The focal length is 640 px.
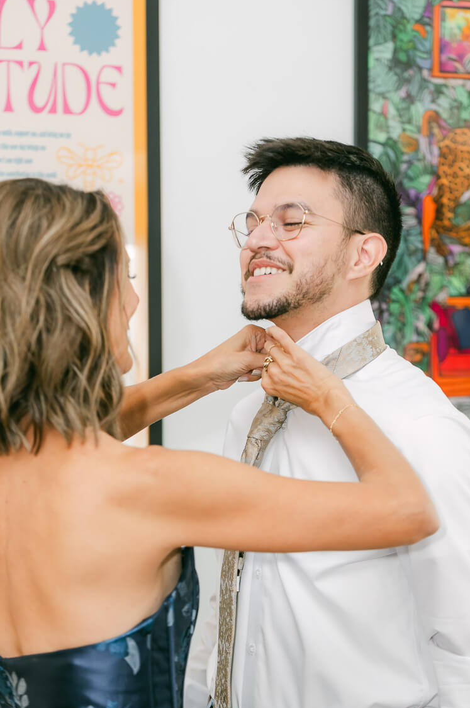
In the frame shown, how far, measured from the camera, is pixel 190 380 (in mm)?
1368

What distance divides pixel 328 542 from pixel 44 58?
1440 mm

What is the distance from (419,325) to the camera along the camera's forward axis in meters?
1.82

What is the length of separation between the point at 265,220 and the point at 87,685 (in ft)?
2.77

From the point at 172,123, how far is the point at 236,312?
0.53 metres

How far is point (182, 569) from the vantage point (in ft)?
3.09

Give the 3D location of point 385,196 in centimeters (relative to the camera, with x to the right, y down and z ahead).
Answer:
(31, -33, 132)

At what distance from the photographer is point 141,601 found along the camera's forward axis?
84cm

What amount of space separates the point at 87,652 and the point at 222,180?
50.1 inches

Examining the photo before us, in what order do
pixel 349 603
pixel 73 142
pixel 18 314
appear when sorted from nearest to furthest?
1. pixel 18 314
2. pixel 349 603
3. pixel 73 142

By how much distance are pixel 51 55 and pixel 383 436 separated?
1341 millimetres

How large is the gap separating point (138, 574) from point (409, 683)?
51cm

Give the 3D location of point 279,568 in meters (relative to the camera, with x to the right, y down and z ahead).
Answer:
(0.07, 0.35, 1.04)

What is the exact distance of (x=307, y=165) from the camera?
1261 mm

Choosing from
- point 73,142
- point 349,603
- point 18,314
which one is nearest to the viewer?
point 18,314

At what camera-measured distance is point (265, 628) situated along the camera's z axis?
1039 millimetres

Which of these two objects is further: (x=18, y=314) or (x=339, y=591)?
(x=339, y=591)

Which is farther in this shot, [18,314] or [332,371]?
[332,371]

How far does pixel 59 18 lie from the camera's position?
164 cm

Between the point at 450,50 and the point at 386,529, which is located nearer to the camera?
the point at 386,529

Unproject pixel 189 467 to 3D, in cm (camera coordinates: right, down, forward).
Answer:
(-6, 14, 76)

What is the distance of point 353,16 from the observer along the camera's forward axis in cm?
177

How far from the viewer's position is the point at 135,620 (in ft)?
2.77
